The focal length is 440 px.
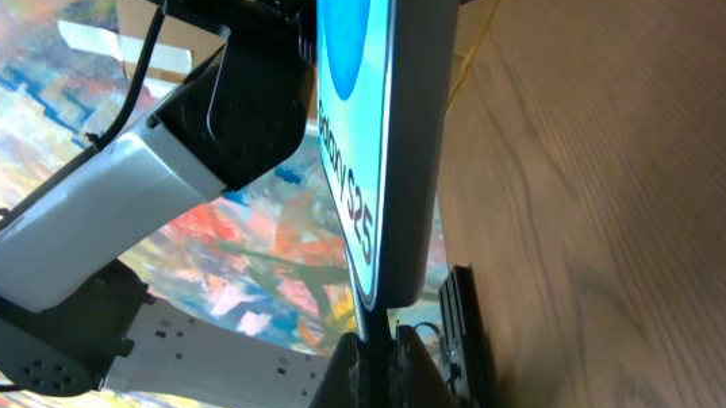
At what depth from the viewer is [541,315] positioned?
1.336ft

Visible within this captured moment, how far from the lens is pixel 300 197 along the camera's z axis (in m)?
1.015

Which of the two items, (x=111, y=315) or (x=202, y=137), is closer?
(x=202, y=137)

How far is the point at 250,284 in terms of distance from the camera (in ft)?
4.047

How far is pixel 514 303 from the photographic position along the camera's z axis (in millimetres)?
459

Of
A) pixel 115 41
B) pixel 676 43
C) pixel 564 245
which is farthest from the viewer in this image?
pixel 115 41

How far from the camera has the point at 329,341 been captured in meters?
1.402

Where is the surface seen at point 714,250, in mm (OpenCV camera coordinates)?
(209, 28, 257)

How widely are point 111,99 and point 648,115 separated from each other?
908 millimetres

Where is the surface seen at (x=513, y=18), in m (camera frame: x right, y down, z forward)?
(0.214, -0.265, 0.617)

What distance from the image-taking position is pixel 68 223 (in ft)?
0.812

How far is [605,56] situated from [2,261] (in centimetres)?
48.8

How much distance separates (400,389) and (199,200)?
0.649 ft

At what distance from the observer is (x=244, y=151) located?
21.5cm

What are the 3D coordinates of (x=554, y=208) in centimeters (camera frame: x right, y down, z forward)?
(18.7, 0.4, 42.4)

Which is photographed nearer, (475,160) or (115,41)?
(475,160)

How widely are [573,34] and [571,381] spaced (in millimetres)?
343

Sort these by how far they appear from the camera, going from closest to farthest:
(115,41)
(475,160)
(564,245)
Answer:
(564,245) → (475,160) → (115,41)

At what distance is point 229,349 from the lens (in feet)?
1.200

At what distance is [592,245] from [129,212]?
0.342m

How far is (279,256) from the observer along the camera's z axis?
115.2 cm

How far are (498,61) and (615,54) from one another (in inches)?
10.55

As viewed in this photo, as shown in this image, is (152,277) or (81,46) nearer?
(81,46)
